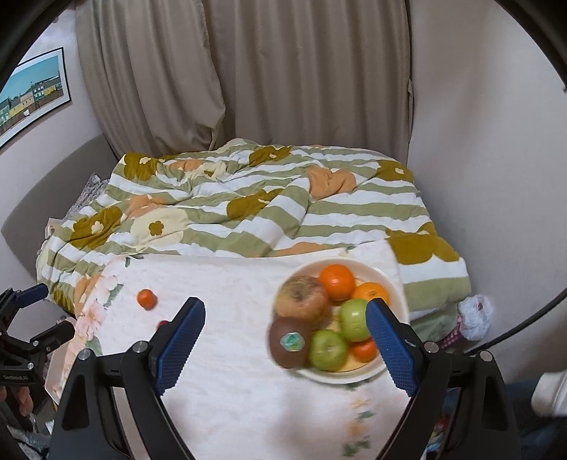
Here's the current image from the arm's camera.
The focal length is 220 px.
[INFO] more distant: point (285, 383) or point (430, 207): Point (430, 207)
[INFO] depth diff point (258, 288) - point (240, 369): 103 mm
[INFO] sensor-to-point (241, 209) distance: 785 mm
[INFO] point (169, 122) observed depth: 1162 mm
